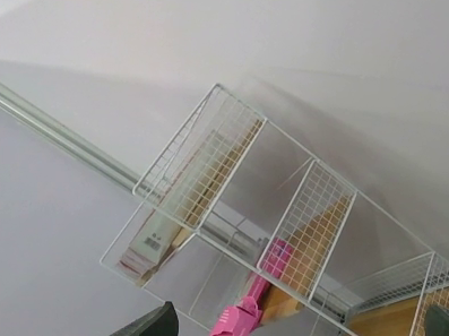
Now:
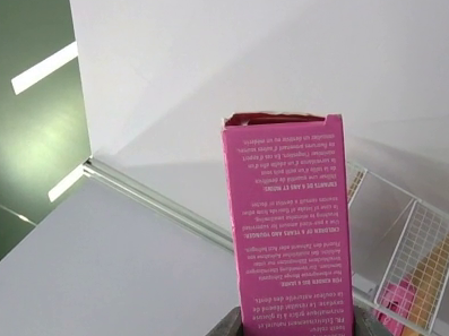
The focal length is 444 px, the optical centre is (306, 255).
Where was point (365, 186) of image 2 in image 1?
[265, 133]
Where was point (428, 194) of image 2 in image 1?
[327, 152]
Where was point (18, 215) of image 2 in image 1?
out of view
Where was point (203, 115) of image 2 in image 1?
[80, 16]
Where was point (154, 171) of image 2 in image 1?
[16, 70]
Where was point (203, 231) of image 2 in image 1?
[77, 151]
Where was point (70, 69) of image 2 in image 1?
out of view
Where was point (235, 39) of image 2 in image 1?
out of view
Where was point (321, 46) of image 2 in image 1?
out of view
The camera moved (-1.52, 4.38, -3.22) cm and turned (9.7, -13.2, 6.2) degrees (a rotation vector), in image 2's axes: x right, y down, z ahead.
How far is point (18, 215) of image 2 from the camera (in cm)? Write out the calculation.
In image 1: out of view, so can't triangulate
Depth by eye: about 203.0 cm
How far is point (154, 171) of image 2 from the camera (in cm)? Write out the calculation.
In image 1: (16, 70)
Lens distortion: too large to triangulate
Depth by eye: about 93.1 cm
